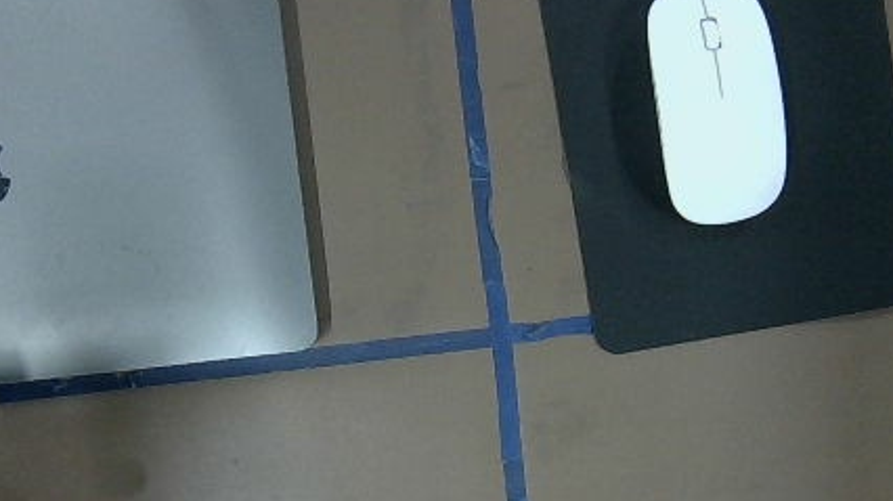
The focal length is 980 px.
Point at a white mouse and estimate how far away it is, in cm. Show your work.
Position in the image: (711, 49)
Endpoints: (656, 110), (781, 94)
Size in the image = √((781 − 656)² + (110 − 94)²) = 126 px
True size ≈ 5.8 cm
Distance = focal length × true size / size in the image = 980 × 5.8 / 126 = 45.1 cm
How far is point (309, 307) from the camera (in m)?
0.473
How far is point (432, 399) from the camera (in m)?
0.483
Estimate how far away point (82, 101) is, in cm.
46.6
